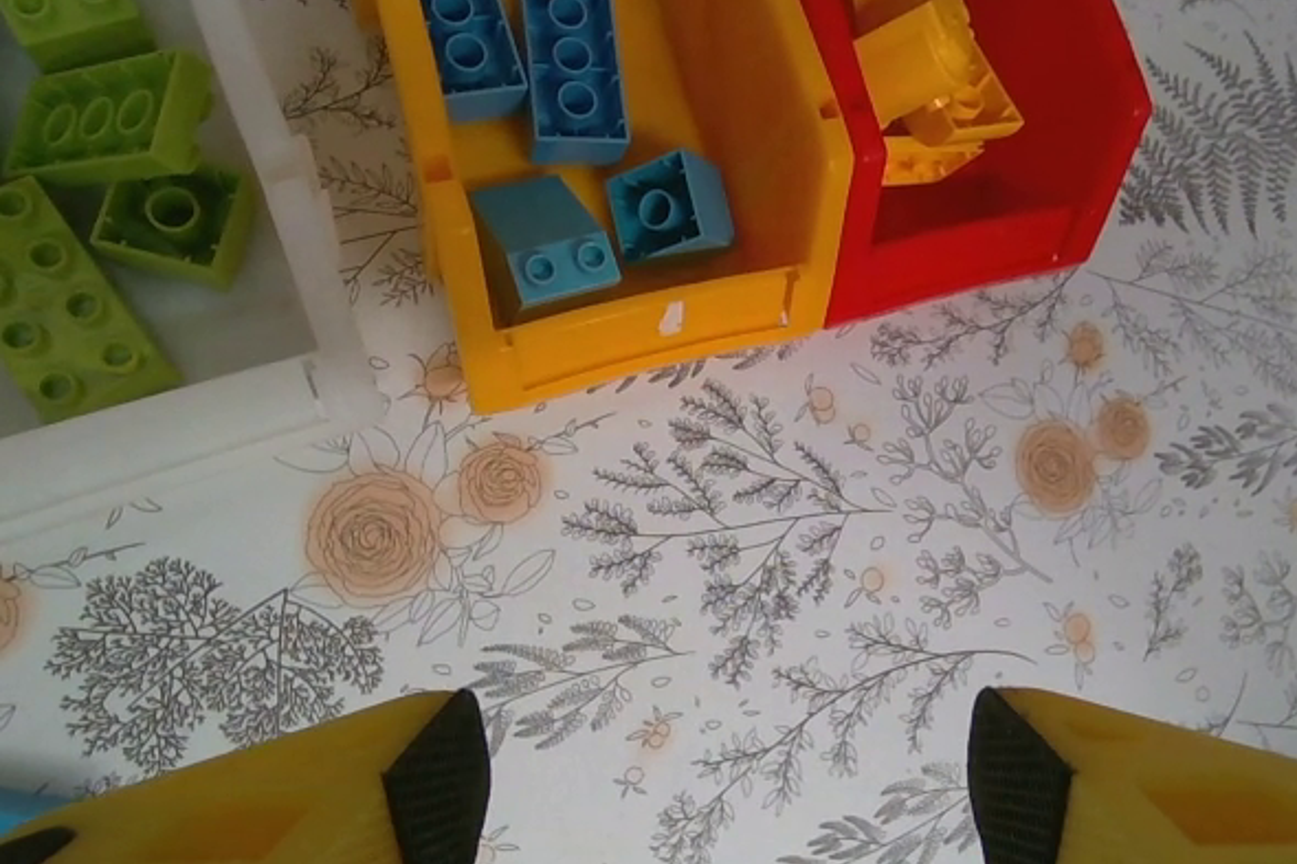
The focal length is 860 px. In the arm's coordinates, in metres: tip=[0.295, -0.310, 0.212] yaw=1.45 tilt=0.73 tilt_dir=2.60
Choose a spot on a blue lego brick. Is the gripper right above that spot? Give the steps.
Blue lego brick: at (568, 7)
Spot straight below the gripper: (515, 643)
Offset right in the image ≈ 0.008 m
Offset up in the image ≈ 0.210 m
Image right, in the arm's axes = (cos(yaw), sin(yaw)) = (cos(1.45), sin(1.45)) = (0.121, 0.993)
Image up, in the arm's axes = (-sin(yaw), cos(yaw)) = (-0.993, 0.121)
Move = offset right × image right + offset up × image up = 0.008 × (0.121, 0.993) + 0.210 × (-0.993, 0.121) = (-0.208, 0.033) m
Goal = tip + move = (0.295, -0.310) + (-0.208, 0.033) = (0.087, -0.277) m
Length of the move = √((-0.208)² + 0.033²) = 0.211 m
Lined up (within 0.02 m)? 0.211 ≥ 0.02, so no
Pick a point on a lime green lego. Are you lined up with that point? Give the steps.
Lime green lego: at (75, 348)
Spot straight below the gripper: (515, 643)
Offset right in the image ≈ -0.122 m
Offset up in the image ≈ 0.081 m
Image right, in the arm's axes = (cos(yaw), sin(yaw)) = (cos(1.45), sin(1.45)) = (0.121, 0.993)
Image up, in the arm's axes = (-sin(yaw), cos(yaw)) = (-0.993, 0.121)
Move = offset right × image right + offset up × image up = -0.122 × (0.121, 0.993) + 0.081 × (-0.993, 0.121) = (-0.095, -0.111) m
Goal = tip + move = (0.295, -0.310) + (-0.095, -0.111) = (0.200, -0.421) m
Length of the move = √((-0.095)² + (-0.111)²) = 0.146 m
Lined up (within 0.02 m)? 0.146 ≥ 0.02, so no
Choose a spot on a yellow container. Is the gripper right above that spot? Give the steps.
Yellow container: at (719, 62)
Spot straight below the gripper: (515, 643)
Offset right in the image ≈ 0.059 m
Offset up in the image ≈ 0.195 m
Image right, in the arm's axes = (cos(yaw), sin(yaw)) = (cos(1.45), sin(1.45)) = (0.121, 0.993)
Image up, in the arm's axes = (-sin(yaw), cos(yaw)) = (-0.993, 0.121)
Move = offset right × image right + offset up × image up = 0.059 × (0.121, 0.993) + 0.195 × (-0.993, 0.121) = (-0.186, 0.082) m
Goal = tip + move = (0.295, -0.310) + (-0.186, 0.082) = (0.109, -0.228) m
Length of the move = √((-0.186)² + 0.082²) = 0.203 m
Lined up (within 0.02 m)? 0.203 ≥ 0.02, so no
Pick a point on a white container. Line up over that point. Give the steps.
White container: at (304, 388)
Spot straight below the gripper: (515, 643)
Offset right in the image ≈ -0.062 m
Offset up in the image ≈ 0.069 m
Image right, in the arm's axes = (cos(yaw), sin(yaw)) = (cos(1.45), sin(1.45)) = (0.121, 0.993)
Image up, in the arm's axes = (-sin(yaw), cos(yaw)) = (-0.993, 0.121)
Move = offset right × image right + offset up × image up = -0.062 × (0.121, 0.993) + 0.069 × (-0.993, 0.121) = (-0.076, -0.053) m
Goal = tip + move = (0.295, -0.310) + (-0.076, -0.053) = (0.219, -0.363) m
Length of the move = √((-0.076)² + (-0.053)²) = 0.093 m
Lined up before the move (within 0.02 m)? 0.093 ≥ 0.02, so no
